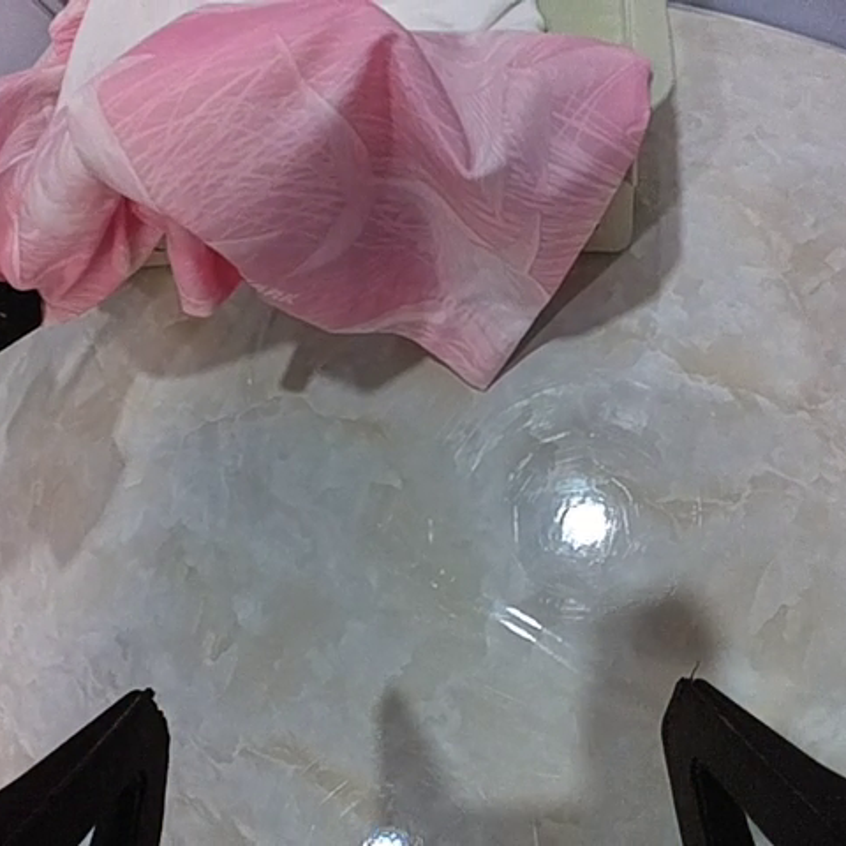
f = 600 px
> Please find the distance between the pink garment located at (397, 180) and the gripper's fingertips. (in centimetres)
13.0
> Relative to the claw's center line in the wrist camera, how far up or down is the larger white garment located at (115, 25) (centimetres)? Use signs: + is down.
-16.9
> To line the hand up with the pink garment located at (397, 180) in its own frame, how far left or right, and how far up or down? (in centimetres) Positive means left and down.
0.4, -8.2
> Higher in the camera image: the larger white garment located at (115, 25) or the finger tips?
the larger white garment located at (115, 25)
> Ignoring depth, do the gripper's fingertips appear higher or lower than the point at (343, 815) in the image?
higher
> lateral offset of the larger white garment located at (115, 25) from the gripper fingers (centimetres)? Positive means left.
14.6
